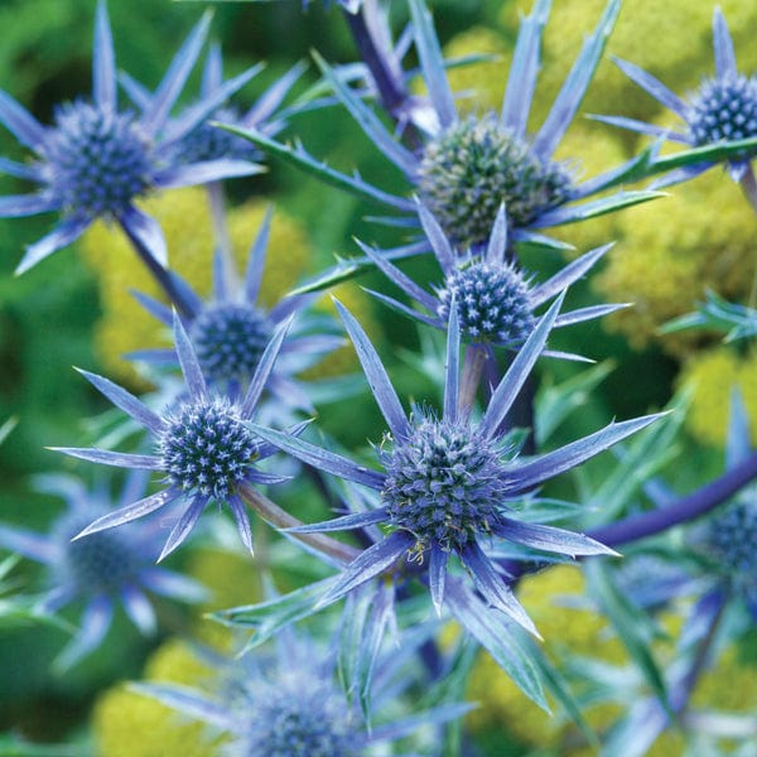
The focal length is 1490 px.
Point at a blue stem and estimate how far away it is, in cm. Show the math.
Pixel: (160, 275)
Edge pixels: (121, 225), (191, 316)
Apparent span = √((191 − 121)² + (316 − 225)²) = 115 px
True span ≈ 2.0 cm
Distance from the camera = focal length × true span / apparent span = 1490 × 2.0 / 115 = 25.9 cm
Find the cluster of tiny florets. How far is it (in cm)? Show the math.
Pixel: (486, 179)
Edge pixels: (419, 174), (570, 187)
Apparent span = √((570 − 419)² + (187 − 174)²) = 152 px
True span ≈ 2.4 cm
Distance from the camera = focal length × true span / apparent span = 1490 × 2.4 / 152 = 23.5 cm
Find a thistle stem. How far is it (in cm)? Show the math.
Pixel: (292, 522)
Edge pixels: (237, 490), (353, 559)
Apparent span = √((353 − 237)² + (559 − 490)²) = 135 px
True span ≈ 1.9 cm
Distance from the camera = focal length × true span / apparent span = 1490 × 1.9 / 135 = 21.0 cm
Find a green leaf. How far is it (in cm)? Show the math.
Pixel: (318, 168)
Edge pixels: (215, 123), (411, 211)
Apparent span = √((411 − 215)² + (211 − 123)²) = 215 px
True span ≈ 3.3 cm
Distance from the camera = focal length × true span / apparent span = 1490 × 3.3 / 215 = 22.9 cm
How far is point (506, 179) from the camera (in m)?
0.239
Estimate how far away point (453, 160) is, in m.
0.243
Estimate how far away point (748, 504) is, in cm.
29.1
